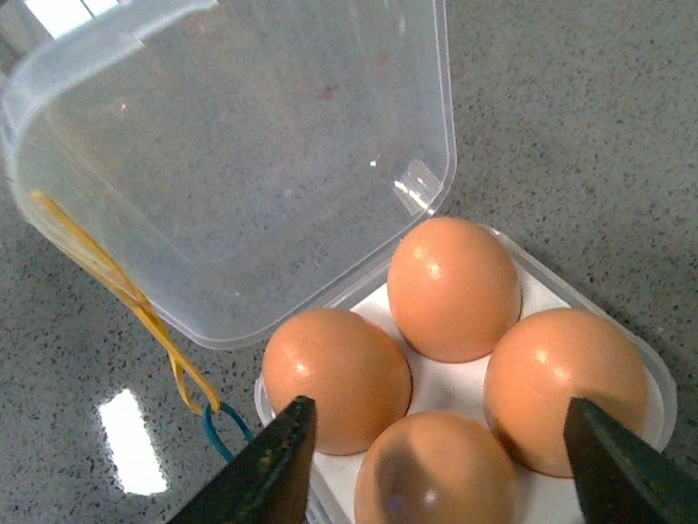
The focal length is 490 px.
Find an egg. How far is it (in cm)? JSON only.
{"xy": [430, 504], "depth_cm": 10.7}
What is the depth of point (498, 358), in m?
0.127
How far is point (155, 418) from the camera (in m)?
0.212
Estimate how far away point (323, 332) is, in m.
0.139
